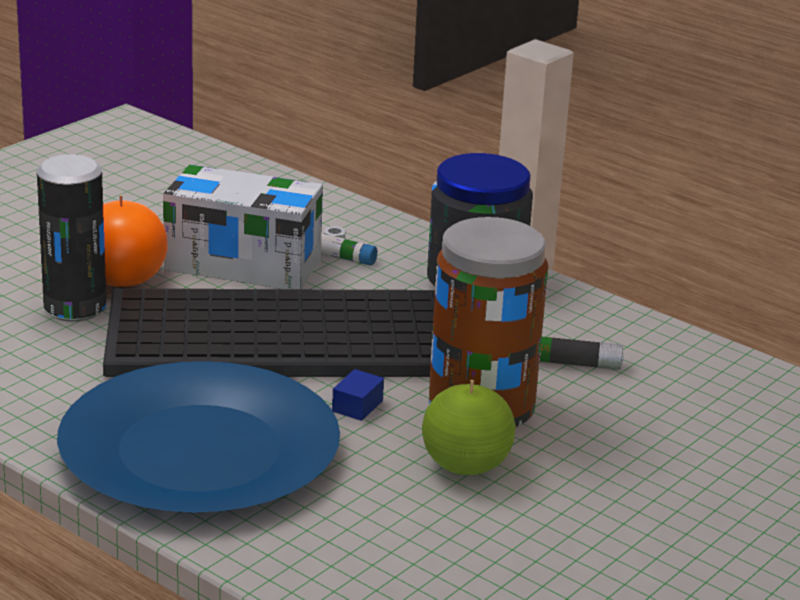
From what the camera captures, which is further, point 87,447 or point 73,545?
point 73,545

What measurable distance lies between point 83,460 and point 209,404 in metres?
0.131

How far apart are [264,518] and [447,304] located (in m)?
0.214

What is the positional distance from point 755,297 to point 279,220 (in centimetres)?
186.2

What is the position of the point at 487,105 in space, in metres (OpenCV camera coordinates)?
(0.193, -0.429, 4.050)

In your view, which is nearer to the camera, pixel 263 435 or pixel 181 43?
pixel 263 435

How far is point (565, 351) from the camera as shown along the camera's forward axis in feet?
4.964

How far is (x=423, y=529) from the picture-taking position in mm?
1308

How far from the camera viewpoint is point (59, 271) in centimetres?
152.6

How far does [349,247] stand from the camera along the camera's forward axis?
5.461ft

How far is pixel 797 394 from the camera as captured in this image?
150.0 centimetres

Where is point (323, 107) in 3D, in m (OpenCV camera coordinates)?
(-0.166, -0.419, 3.996)

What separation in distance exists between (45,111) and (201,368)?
195.1cm

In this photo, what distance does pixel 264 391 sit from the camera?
4.731 ft

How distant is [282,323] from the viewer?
1.530 metres

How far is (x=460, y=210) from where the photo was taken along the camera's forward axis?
157.4cm

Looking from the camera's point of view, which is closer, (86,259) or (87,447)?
(87,447)
